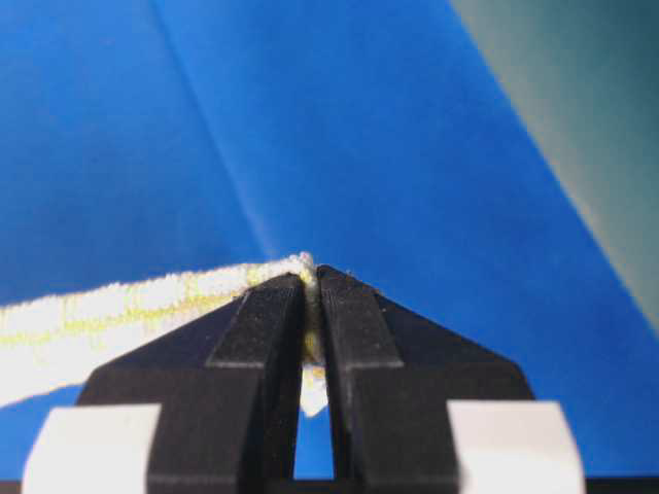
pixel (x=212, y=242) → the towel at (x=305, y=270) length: 7.2 in
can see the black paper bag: No
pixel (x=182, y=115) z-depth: 13.5 in
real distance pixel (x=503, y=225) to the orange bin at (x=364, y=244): Can't see any orange bin
